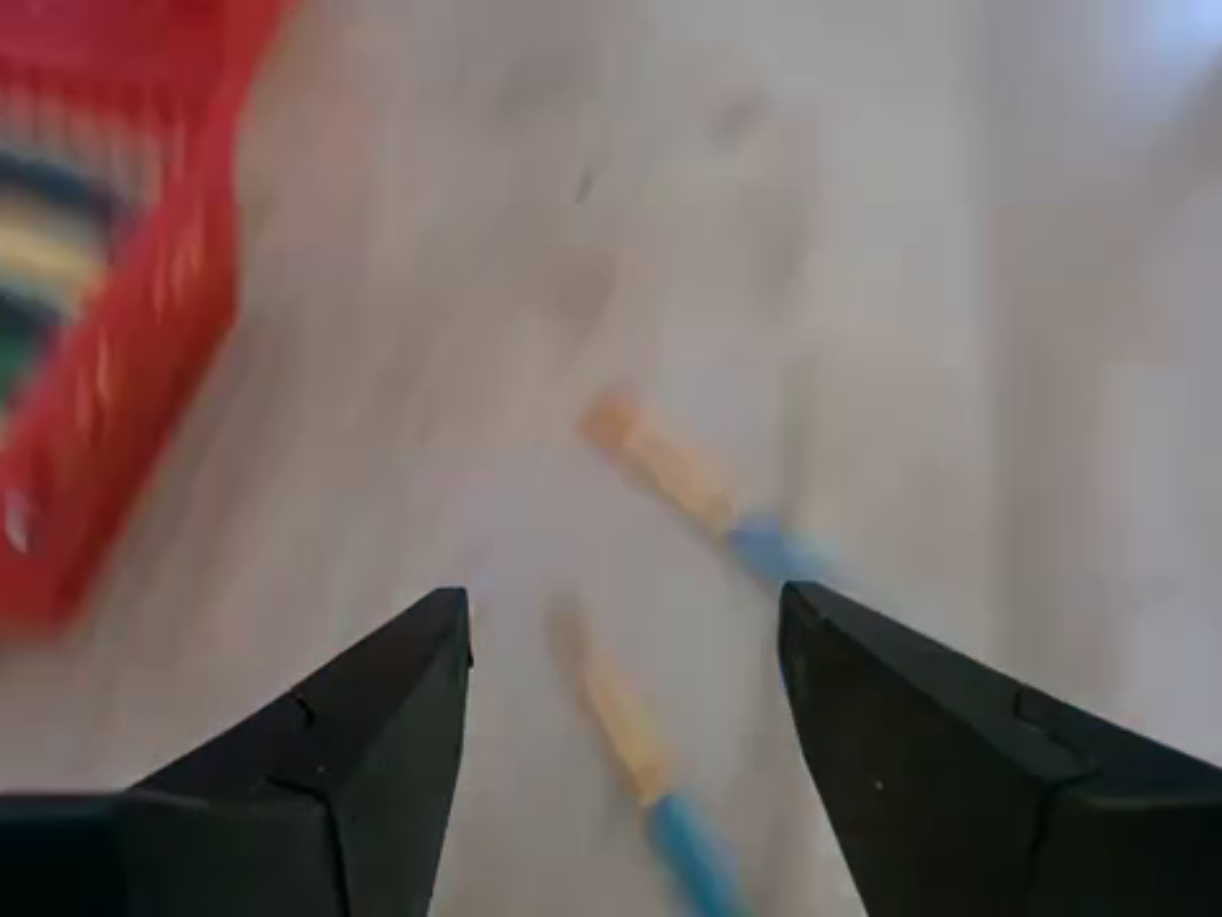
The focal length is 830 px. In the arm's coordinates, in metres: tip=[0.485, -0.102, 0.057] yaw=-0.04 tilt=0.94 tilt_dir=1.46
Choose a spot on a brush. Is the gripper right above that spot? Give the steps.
Brush: pixel (683, 841)
Spot straight below the gripper: (565, 736)
Offset right in the image: about 0.022 m
Offset up in the image: about -0.018 m
Image right, in the arm's axes = (cos(yaw), sin(yaw)) = (cos(-0.04), sin(-0.04)) = (0.999, -0.040)
Image up, in the arm's axes = (-sin(yaw), cos(yaw)) = (0.040, 0.999)
Move = offset right * image right + offset up * image up = 0.022 * (0.999, -0.040) + (-0.018) * (0.040, 0.999) = (0.021, -0.019) m
New position = tip + move = (0.485, -0.102) + (0.021, -0.019) = (0.506, -0.121) m
Length of the move = sqrt(0.021^2 + (-0.019)^2) = 0.028 m
Lined up (within 0.02 m)? 0.028 >= 0.02, so no
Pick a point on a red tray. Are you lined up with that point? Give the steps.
Red tray: pixel (113, 370)
Spot straight below the gripper: (565, 736)
Offset right in the image: about -0.085 m
Offset up in the image: about 0.050 m
Image right, in the arm's axes = (cos(yaw), sin(yaw)) = (cos(-0.04), sin(-0.04)) = (0.999, -0.040)
Image up, in the arm's axes = (-sin(yaw), cos(yaw)) = (0.040, 0.999)
Move = offset right * image right + offset up * image up = -0.085 * (0.999, -0.040) + 0.050 * (0.040, 0.999) = (-0.083, 0.053) m
New position = tip + move = (0.485, -0.102) + (-0.083, 0.053) = (0.402, -0.049) m
Length of the move = sqrt((-0.083)^2 + 0.053^2) = 0.098 m
Lined up (within 0.02 m)? 0.098 >= 0.02, so no
